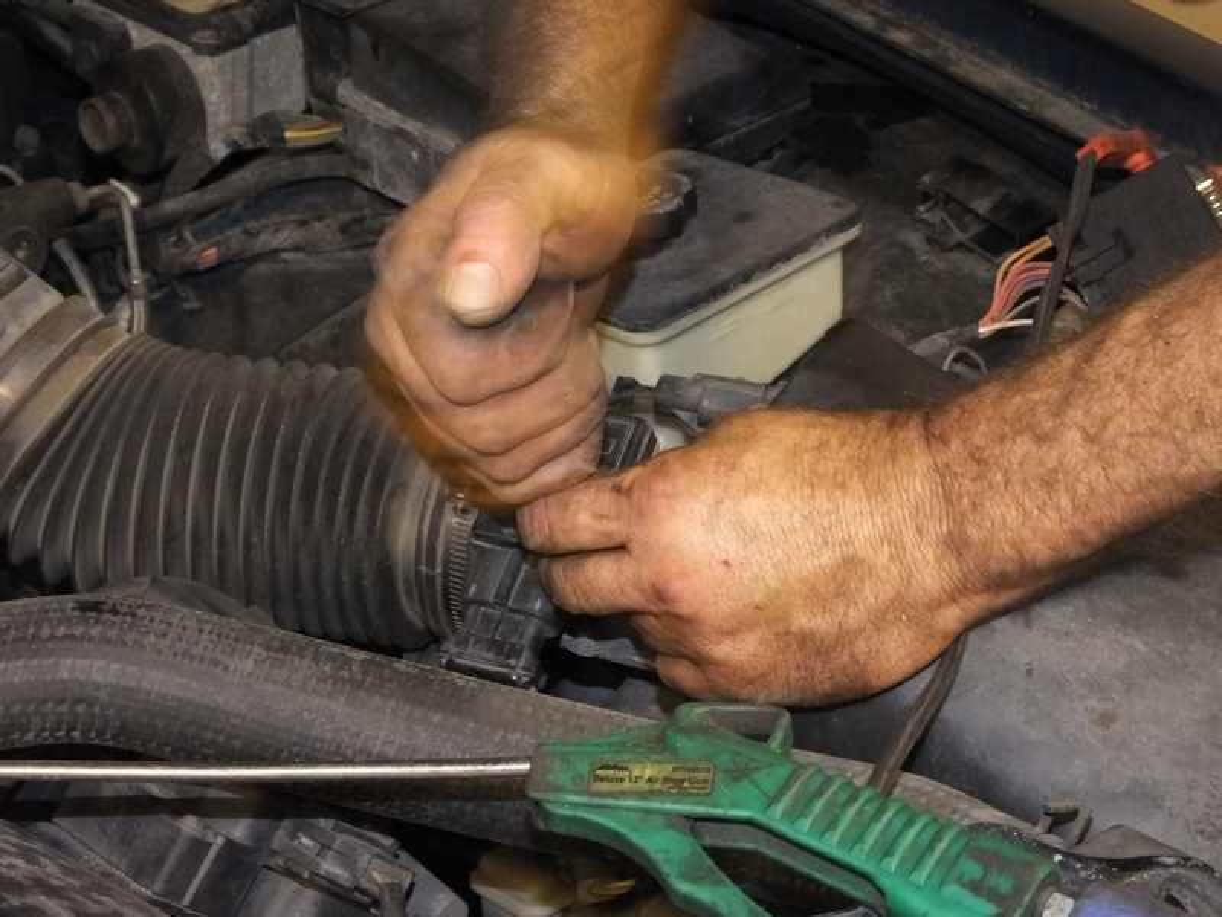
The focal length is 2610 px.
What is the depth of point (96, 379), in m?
1.053
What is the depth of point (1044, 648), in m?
0.947
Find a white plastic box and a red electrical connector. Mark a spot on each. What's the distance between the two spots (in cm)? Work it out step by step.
White plastic box: pixel (733, 280), depth ~ 108.7 cm
Red electrical connector: pixel (1123, 150), depth ~ 113.5 cm
Gap across the image ~ 18.1 cm
Depth gap = 113.5 - 108.7 = 4.8 cm
Distance = sqrt(gap across the image**2 + depth gap**2) = sqrt(18.1**2 + 4.8**2) = 18.7 cm
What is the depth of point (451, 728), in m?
0.923
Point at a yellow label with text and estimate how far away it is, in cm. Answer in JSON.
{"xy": [653, 778], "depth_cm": 84.9}
